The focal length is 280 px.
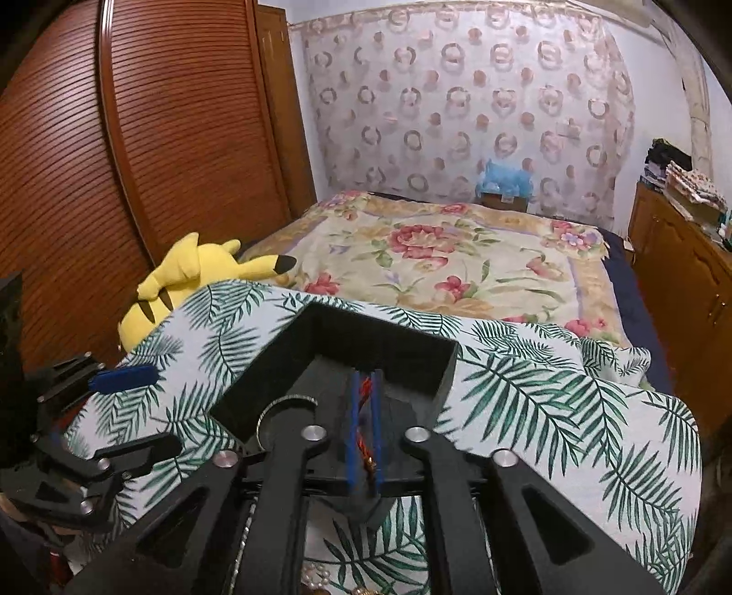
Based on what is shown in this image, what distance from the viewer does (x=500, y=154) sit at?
1487 mm

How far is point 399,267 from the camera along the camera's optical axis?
2.892 feet

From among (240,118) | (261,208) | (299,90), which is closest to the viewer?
(240,118)

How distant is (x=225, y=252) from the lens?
0.692 meters

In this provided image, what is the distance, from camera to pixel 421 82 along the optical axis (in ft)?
4.505

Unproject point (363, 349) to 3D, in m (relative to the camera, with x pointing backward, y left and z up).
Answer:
(-0.230, 0.000, -0.033)

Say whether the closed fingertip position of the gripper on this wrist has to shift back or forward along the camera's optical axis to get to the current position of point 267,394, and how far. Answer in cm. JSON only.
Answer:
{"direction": "forward", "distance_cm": 8.2}

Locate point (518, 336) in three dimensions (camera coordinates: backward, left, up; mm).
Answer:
(-445, -273, -49)

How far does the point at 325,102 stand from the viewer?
170.9 cm

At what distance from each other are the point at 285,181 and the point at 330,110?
3.328 feet

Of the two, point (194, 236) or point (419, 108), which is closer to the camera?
point (194, 236)

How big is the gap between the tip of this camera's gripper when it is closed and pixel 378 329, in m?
0.084

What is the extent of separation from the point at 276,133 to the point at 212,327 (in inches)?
45.46

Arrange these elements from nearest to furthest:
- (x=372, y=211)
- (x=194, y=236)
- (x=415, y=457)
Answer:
(x=415, y=457) → (x=194, y=236) → (x=372, y=211)

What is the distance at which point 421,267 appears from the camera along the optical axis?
2.846ft

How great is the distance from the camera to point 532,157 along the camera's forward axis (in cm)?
138.2

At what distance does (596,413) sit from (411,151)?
6.484ft

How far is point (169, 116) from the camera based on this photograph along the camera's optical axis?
24.15 inches

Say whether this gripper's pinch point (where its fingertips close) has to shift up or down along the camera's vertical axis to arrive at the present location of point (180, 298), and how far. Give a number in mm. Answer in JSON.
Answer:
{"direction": "up", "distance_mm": 63}

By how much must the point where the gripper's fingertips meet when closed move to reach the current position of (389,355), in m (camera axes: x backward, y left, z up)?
(-0.089, -0.018, 0.000)

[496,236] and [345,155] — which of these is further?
[345,155]

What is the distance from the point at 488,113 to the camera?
4.418 feet

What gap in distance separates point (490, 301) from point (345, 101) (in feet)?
6.023

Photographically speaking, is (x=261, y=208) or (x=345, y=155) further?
(x=345, y=155)

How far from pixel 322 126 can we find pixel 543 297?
6.588 feet

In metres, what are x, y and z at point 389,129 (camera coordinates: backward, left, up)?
(-1.687, -0.178, 1.263)

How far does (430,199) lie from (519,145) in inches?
30.40
